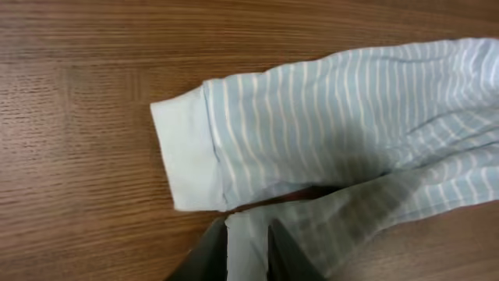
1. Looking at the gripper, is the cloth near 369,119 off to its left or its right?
Right.
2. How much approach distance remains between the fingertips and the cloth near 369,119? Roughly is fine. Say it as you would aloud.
Eleven centimetres.
